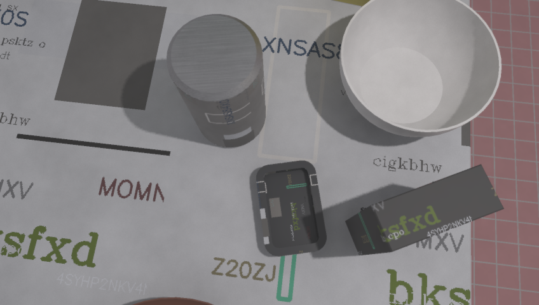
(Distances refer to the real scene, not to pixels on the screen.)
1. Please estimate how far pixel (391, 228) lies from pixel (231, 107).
5.3 inches
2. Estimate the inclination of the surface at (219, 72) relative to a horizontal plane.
0 deg
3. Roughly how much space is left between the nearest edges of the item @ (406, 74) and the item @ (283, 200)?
2.4 inches
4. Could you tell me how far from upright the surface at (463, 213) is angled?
90 deg
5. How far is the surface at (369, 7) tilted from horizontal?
85 deg
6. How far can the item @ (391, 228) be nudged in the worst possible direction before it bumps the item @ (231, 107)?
4.4 inches
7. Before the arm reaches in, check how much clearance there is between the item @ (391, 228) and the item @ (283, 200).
0.8 inches
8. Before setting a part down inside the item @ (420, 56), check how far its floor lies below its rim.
2.2 inches
